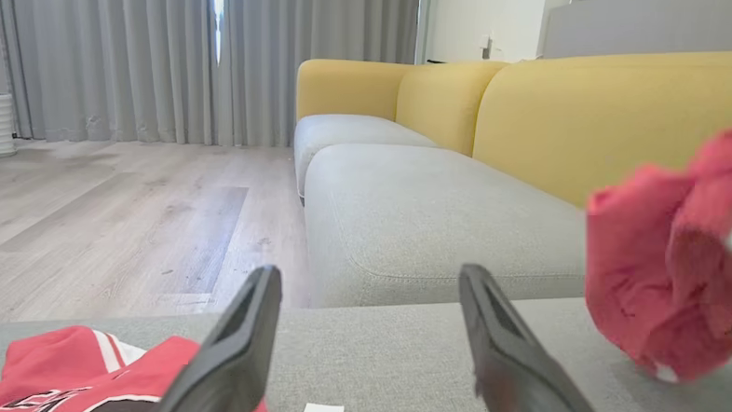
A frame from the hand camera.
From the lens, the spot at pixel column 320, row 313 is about 421 mm away.
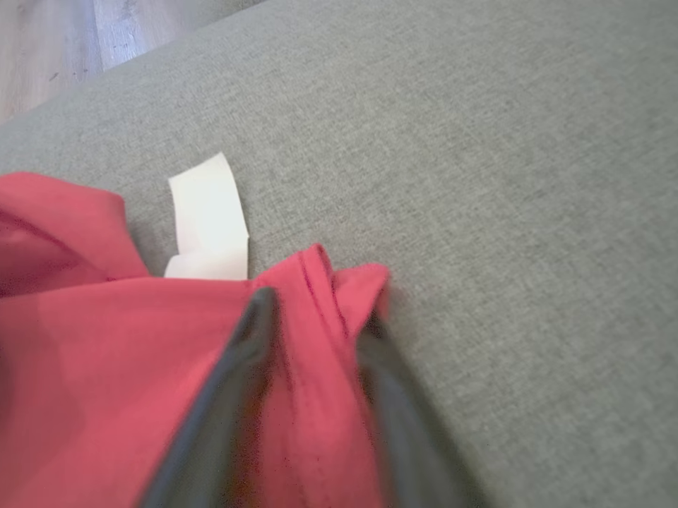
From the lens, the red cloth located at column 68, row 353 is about 83 mm away.
